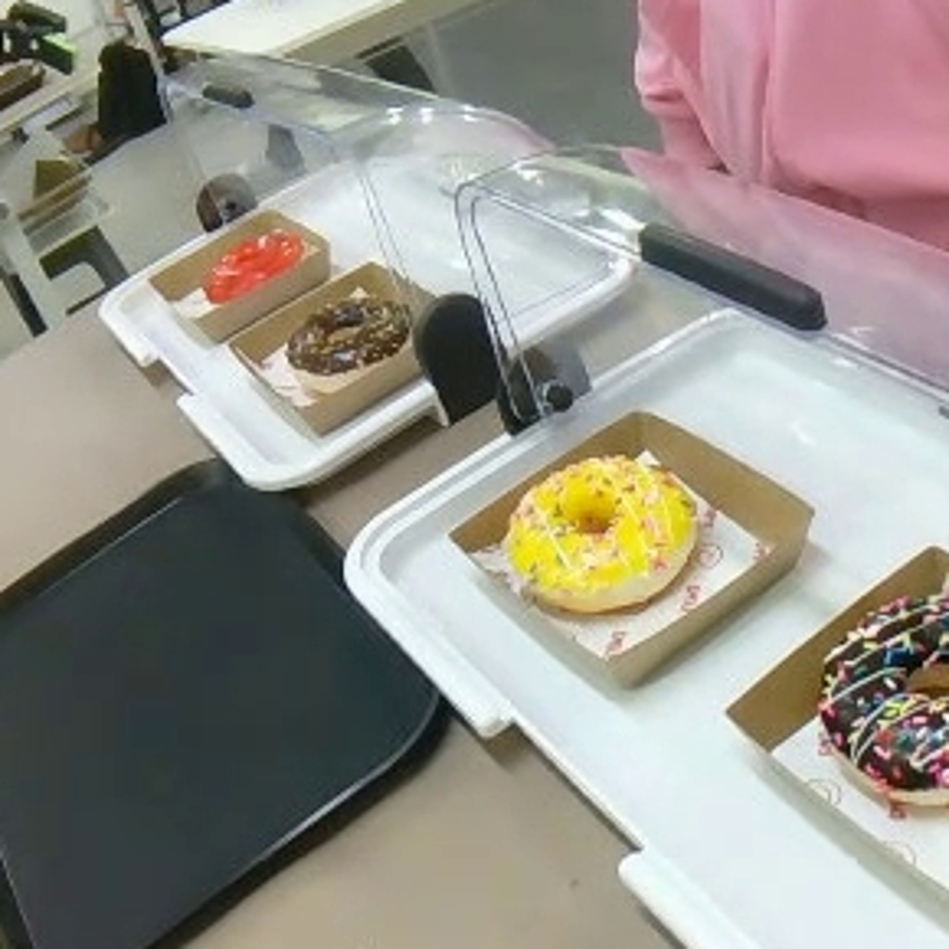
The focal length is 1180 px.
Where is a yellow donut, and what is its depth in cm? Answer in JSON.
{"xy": [600, 538], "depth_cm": 56.3}
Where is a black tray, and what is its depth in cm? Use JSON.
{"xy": [178, 695], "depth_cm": 60.8}
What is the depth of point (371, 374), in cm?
74.2
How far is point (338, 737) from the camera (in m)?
0.56
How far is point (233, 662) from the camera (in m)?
0.62
